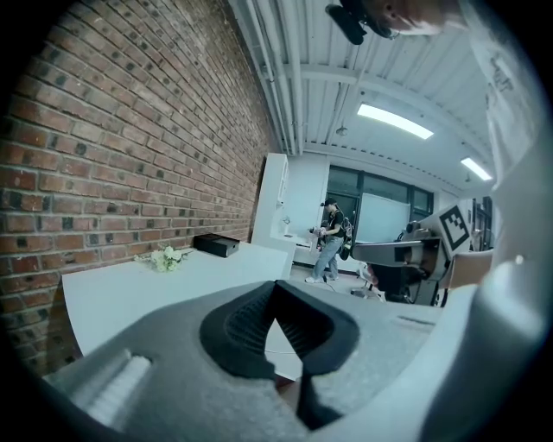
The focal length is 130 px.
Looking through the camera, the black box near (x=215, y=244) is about 0.75 m away.
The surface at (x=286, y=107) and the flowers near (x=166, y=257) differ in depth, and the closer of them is the flowers near (x=166, y=257).
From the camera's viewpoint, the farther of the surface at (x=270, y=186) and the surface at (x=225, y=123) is the surface at (x=270, y=186).
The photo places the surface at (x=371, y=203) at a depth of 2.86 m.
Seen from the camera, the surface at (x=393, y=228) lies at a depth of 2.77 m.
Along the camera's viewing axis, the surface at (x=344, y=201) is 2.96 m out.
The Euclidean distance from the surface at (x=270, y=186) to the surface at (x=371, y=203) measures 2.75 m.
